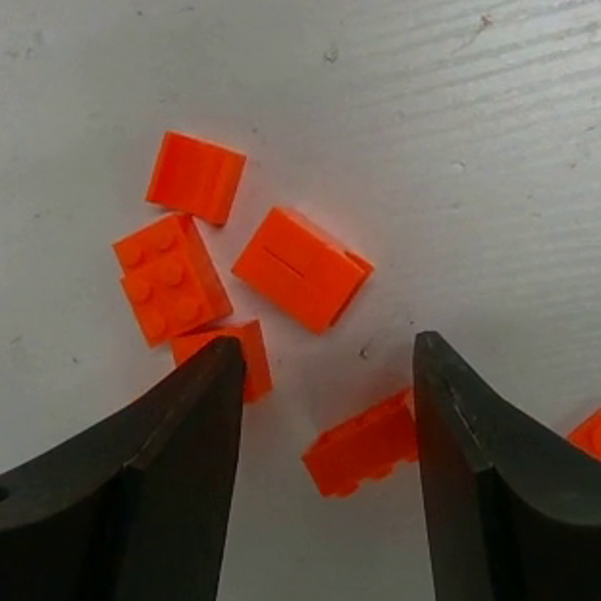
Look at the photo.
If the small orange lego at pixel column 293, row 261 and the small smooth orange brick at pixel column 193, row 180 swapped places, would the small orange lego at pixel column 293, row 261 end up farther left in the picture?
Yes
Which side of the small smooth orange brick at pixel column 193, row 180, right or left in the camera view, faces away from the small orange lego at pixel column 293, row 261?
Left
